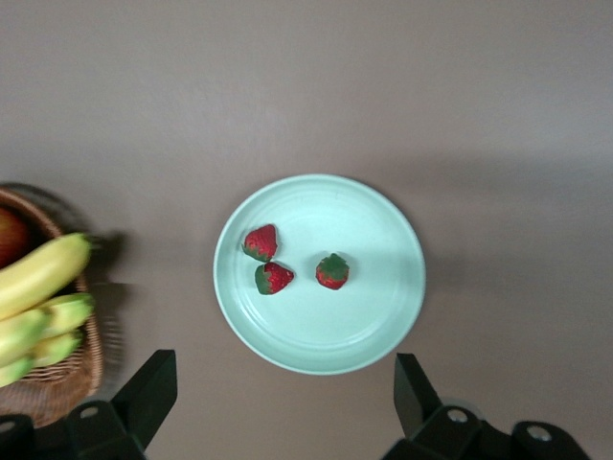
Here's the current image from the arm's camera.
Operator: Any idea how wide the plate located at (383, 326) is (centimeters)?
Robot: Maybe 20.1 cm.
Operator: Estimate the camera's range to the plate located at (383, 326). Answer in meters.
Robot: I'd estimate 0.363 m.
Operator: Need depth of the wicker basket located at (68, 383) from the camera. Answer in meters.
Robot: Roughly 0.426 m.
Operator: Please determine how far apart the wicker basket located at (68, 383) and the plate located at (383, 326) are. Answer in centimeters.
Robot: Roughly 36.6 cm in a straight line.
